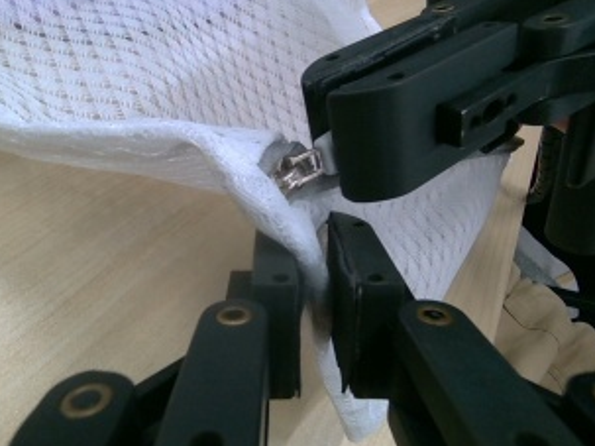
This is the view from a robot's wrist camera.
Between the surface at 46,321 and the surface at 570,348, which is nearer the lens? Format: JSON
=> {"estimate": "surface at 46,321"}
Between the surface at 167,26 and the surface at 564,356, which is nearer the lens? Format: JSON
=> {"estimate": "surface at 167,26"}
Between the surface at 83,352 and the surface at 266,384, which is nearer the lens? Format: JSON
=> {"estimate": "surface at 266,384"}
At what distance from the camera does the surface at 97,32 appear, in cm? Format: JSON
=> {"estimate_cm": 16.1}
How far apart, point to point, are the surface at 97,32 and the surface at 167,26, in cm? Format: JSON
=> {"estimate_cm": 3.1}
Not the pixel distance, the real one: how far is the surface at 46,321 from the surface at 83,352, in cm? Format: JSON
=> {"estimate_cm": 1.4}
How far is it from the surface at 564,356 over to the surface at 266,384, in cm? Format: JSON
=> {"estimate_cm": 37.3}
